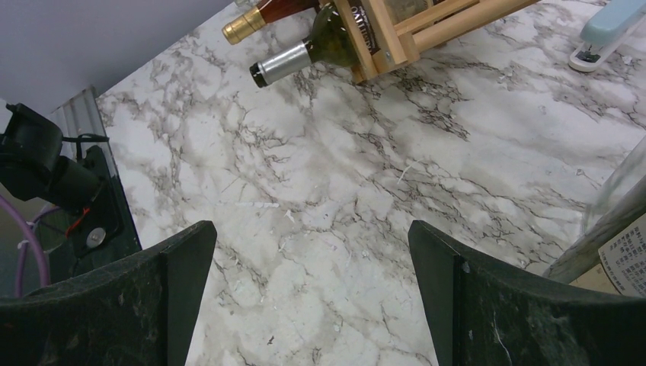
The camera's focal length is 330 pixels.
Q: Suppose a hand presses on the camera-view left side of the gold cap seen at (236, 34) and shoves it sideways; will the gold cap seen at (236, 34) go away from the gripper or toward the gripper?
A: Toward the gripper.
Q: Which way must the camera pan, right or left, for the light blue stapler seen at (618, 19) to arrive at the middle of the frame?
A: Right.
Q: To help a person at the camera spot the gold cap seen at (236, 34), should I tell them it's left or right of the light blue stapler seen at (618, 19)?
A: Left.
